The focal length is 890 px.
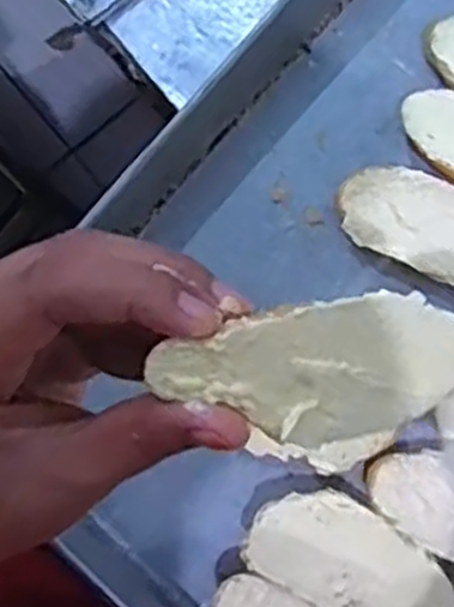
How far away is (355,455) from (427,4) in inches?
9.02

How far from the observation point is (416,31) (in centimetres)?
43.7

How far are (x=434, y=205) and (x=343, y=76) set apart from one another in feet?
0.283

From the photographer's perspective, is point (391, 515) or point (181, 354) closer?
point (181, 354)

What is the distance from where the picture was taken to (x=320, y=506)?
40.4 cm

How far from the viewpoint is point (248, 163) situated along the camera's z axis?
448mm

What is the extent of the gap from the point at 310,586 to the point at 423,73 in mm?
247

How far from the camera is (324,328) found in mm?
246

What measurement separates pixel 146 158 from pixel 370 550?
200 millimetres

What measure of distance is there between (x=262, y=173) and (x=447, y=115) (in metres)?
0.097

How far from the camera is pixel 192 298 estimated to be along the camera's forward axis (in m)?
0.241

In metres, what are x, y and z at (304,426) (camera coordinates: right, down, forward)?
(0.022, 0.033, 0.250)

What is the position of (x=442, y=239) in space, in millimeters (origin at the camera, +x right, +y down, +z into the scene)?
(102, -30, 411)

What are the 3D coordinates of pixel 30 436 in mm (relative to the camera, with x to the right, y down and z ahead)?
(-53, 36, 262)

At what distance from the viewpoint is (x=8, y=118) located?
1.171 m

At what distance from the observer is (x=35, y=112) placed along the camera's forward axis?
117.9 cm

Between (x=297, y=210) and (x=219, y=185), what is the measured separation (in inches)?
1.67

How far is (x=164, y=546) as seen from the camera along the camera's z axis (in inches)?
17.29

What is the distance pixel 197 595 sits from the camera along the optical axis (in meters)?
0.435
